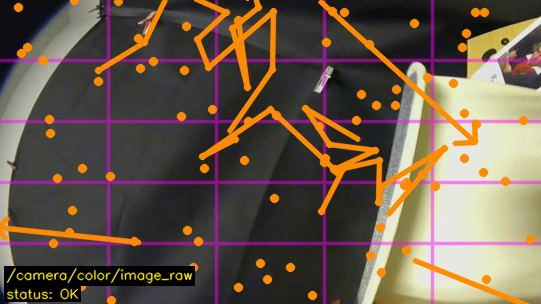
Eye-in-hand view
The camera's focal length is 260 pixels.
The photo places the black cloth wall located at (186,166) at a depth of 70.4 centimetres.
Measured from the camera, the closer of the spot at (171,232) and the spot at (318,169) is the spot at (171,232).
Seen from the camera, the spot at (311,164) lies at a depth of 76.0 centimetres.
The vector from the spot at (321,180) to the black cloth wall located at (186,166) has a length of 39.9 centimetres.
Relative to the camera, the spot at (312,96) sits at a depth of 81.2 centimetres.
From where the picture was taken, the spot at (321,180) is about 75.4 centimetres away.
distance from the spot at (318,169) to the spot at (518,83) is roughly 59.5 centimetres
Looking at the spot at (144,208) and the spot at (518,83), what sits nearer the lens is the spot at (518,83).
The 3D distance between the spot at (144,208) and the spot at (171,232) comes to 11.2 centimetres.
